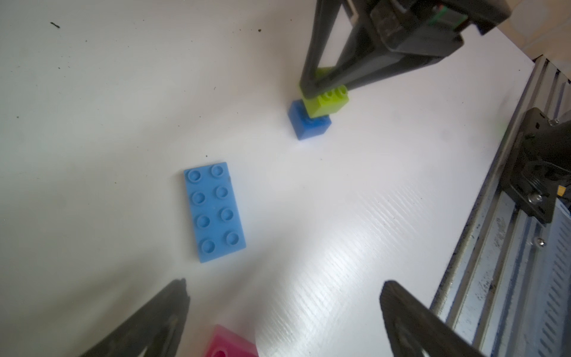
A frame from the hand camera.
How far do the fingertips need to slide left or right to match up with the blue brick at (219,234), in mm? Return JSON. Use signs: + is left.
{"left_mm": 46}
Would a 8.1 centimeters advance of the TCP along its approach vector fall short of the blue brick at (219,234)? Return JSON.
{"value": false}
